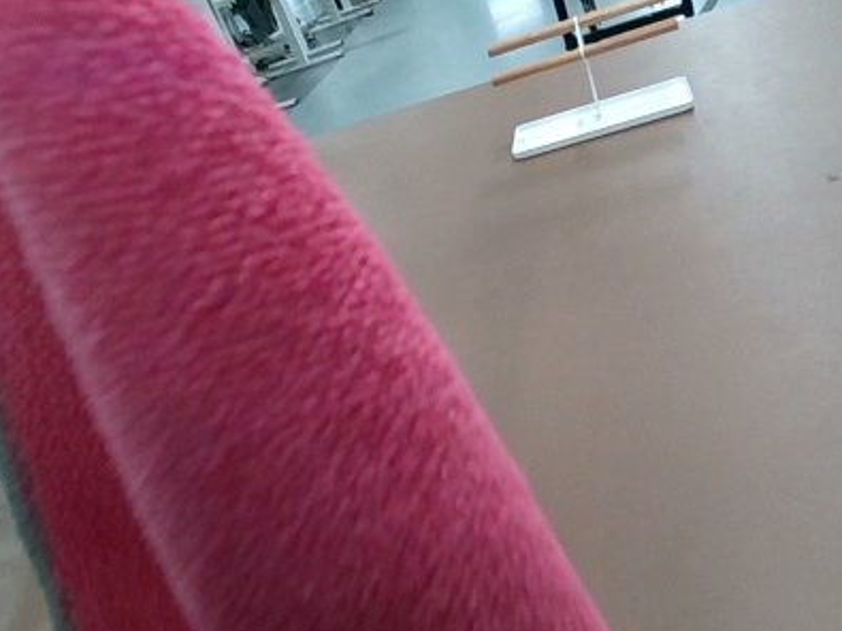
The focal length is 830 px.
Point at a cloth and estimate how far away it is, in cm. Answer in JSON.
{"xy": [271, 499], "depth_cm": 12.9}
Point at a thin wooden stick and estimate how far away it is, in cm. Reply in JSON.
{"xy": [651, 30], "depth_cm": 123.2}
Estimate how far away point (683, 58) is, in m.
1.14
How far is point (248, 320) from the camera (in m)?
0.12
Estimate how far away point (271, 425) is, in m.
0.13
